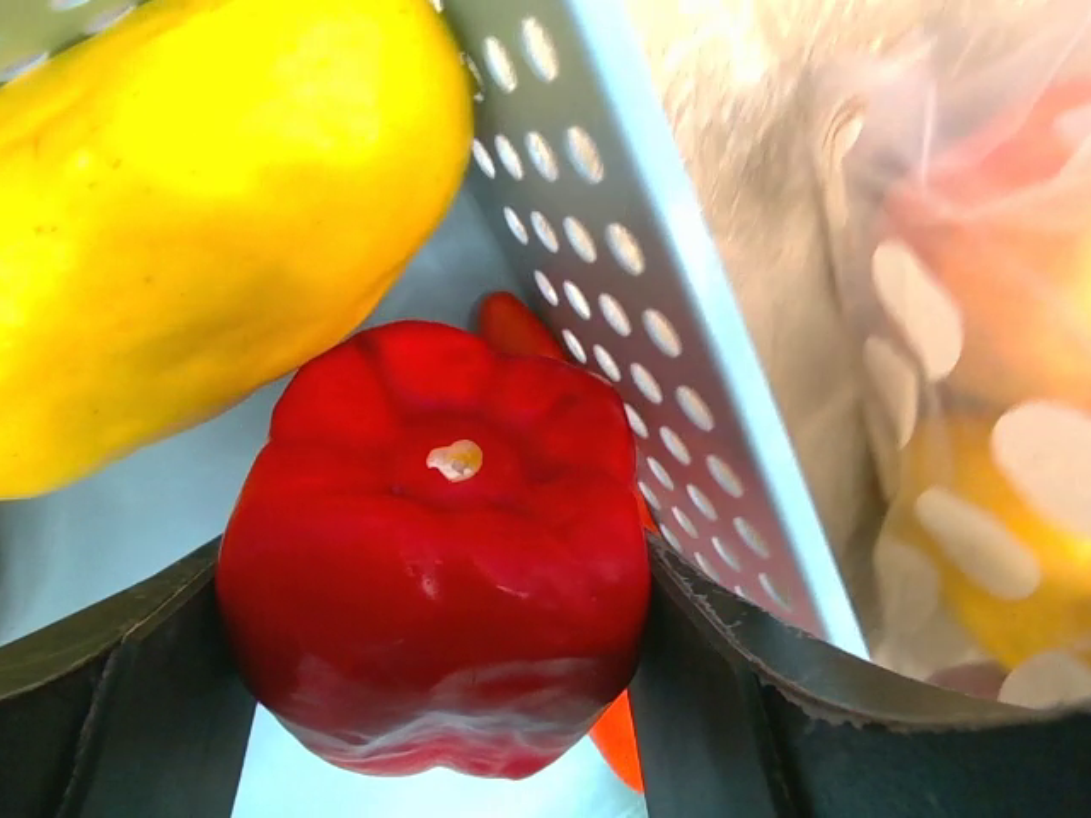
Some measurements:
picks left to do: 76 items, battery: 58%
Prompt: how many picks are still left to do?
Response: 76 items

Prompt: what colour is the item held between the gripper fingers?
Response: deep red

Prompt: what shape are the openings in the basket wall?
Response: they're rounded ovals.

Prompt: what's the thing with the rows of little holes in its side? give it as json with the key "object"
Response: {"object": "basket"}

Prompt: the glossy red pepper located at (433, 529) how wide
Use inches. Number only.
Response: 2.4

